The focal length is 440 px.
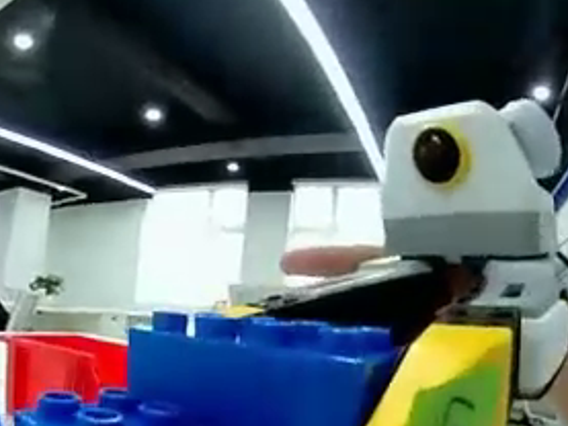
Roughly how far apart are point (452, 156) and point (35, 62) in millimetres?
3527

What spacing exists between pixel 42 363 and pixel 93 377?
0.216ft

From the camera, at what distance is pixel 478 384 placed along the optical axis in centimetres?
7.0

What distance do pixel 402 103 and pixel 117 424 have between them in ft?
12.02

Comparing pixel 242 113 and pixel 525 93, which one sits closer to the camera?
pixel 525 93

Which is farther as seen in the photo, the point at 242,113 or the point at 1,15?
the point at 242,113

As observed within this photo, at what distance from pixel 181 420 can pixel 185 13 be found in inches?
114.92

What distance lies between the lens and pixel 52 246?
5476 millimetres

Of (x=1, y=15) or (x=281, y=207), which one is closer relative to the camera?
(x=1, y=15)

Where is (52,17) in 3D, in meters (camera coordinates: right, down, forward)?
(-1.410, -1.413, 2.405)

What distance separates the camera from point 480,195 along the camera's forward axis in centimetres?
15.3

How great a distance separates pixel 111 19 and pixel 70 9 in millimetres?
287

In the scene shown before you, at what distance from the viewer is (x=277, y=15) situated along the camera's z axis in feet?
8.64

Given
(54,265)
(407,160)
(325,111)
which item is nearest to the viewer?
(407,160)

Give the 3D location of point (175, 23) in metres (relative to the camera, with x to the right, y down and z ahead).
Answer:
(-0.644, -1.313, 2.679)

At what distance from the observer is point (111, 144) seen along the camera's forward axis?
4.55m

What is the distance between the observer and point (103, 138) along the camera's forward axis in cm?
435.4

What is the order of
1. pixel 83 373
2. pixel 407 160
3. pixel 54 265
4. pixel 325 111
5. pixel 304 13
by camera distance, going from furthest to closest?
pixel 54 265
pixel 325 111
pixel 304 13
pixel 83 373
pixel 407 160

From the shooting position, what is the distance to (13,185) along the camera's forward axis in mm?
5120

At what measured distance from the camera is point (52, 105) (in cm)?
354.7

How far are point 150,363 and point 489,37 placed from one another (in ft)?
9.80

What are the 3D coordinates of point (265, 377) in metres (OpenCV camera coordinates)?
(-0.003, 0.031, 0.077)

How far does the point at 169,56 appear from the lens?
3.06m
